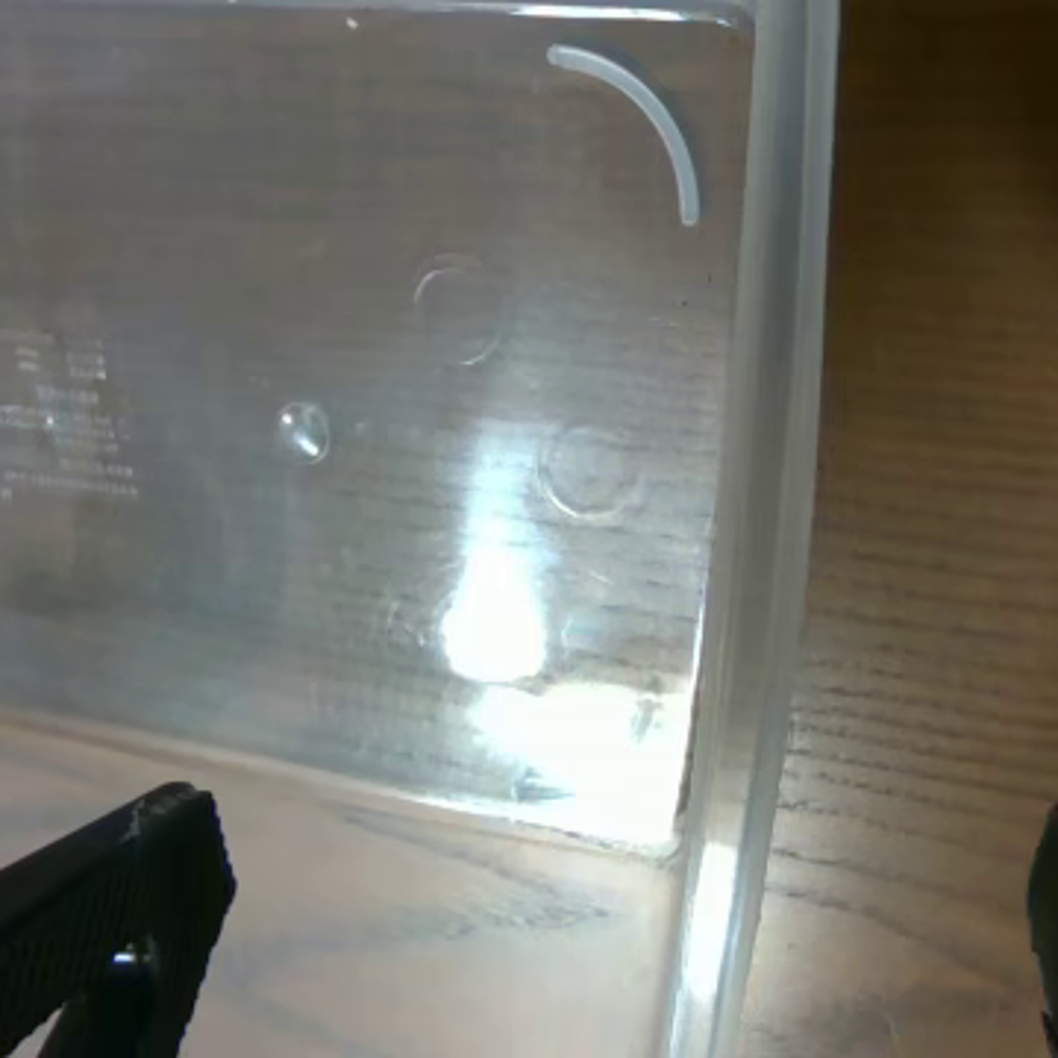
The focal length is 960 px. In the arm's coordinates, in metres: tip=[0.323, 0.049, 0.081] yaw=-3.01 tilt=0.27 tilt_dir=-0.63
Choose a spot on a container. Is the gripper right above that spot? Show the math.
Container: at (254, 351)
Spot straight below the gripper: (713, 590)
Gap right in the image ≈ -0.094 m
Gap up in the image ≈ 0.044 m
Image right, in the arm's axes = (cos(yaw), sin(yaw)) = (cos(-3.01), sin(-3.01)) = (-0.991, -0.131)
Image up, in the arm's axes = (-sin(yaw), cos(yaw)) = (0.131, -0.991)
Move = gap right × image right + gap up × image up = -0.094 × (-0.991, -0.131) + 0.044 × (0.131, -0.991) = (0.099, -0.031) m
Target = tip + move = (0.323, 0.049) + (0.099, -0.031) = (0.422, 0.018) m
Distance to move = √(0.099² + (-0.031)²) = 0.104 m
Lined up (within 0.02 m)? 0.104 ≥ 0.02, so no
